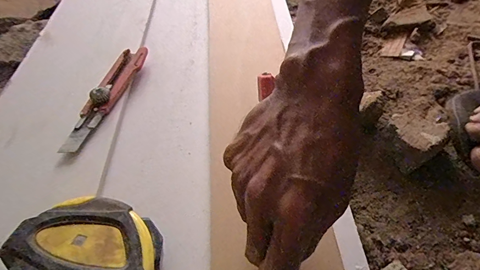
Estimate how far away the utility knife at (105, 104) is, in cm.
40.0
